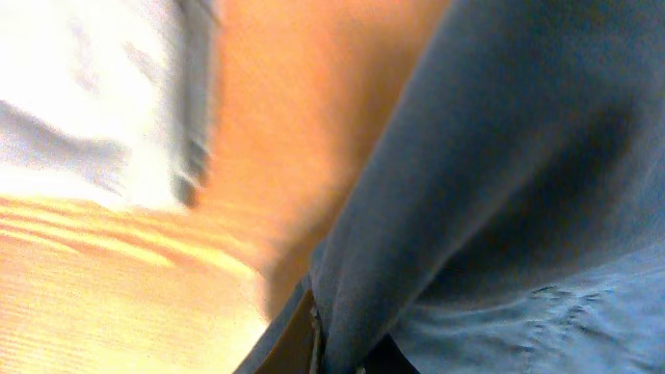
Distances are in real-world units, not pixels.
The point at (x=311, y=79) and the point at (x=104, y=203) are 15 cm apart.
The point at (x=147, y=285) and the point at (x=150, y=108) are 12 cm apart.
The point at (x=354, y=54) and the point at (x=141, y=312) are 22 cm apart.
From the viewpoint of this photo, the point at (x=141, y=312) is 22 cm away.
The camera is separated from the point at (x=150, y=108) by 20 cm.
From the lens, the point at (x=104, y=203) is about 22 cm away.
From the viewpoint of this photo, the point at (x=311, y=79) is 20 cm away.
